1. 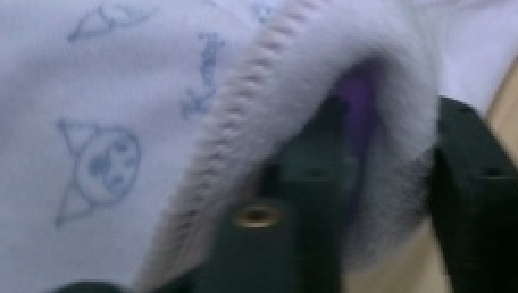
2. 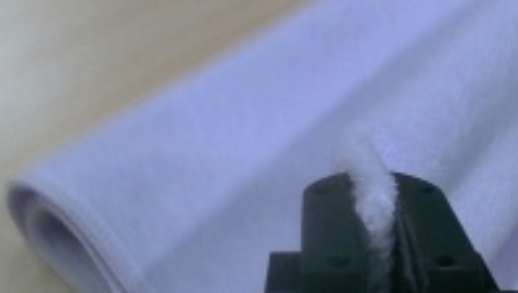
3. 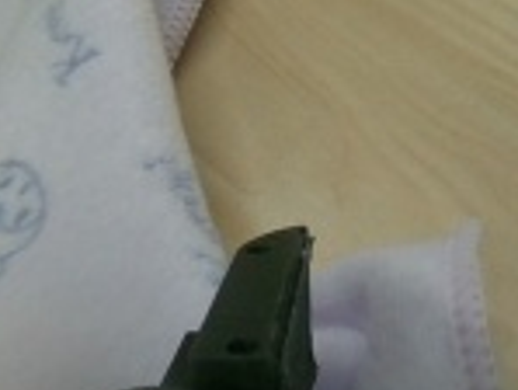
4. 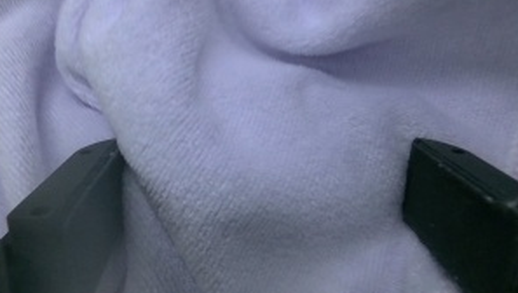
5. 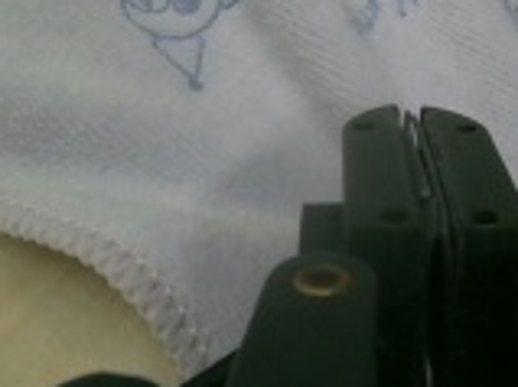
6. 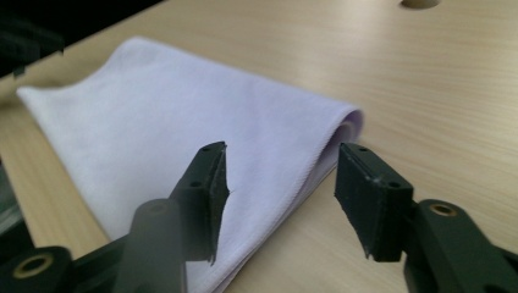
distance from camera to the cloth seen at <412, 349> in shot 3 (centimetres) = 12
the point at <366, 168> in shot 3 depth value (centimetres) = 16
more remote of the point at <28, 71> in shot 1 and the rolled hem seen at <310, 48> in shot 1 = point at <28, 71> in shot 1
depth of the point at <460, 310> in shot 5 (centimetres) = 8
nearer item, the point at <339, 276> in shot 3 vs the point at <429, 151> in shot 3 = point at <339, 276> in shot 3
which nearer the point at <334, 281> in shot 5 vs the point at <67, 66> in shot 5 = point at <334, 281> in shot 5
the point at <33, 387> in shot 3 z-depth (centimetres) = 14
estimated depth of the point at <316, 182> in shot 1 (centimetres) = 8
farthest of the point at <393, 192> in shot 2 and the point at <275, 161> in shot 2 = point at <275, 161> in shot 2
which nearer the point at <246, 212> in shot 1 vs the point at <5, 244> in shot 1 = point at <246, 212> in shot 1
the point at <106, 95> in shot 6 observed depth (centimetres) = 34
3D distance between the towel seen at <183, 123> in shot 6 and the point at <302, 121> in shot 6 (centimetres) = 12
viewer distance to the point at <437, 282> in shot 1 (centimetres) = 16
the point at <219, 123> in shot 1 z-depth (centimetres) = 9
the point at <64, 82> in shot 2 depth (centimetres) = 28
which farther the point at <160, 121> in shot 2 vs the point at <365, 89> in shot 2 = point at <365, 89> in shot 2
